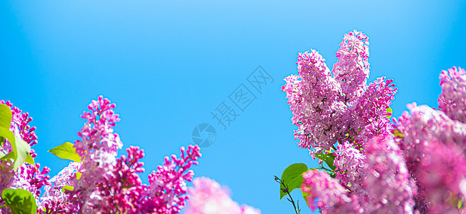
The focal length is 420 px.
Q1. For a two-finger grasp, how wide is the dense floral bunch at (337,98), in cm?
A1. 16.0 cm

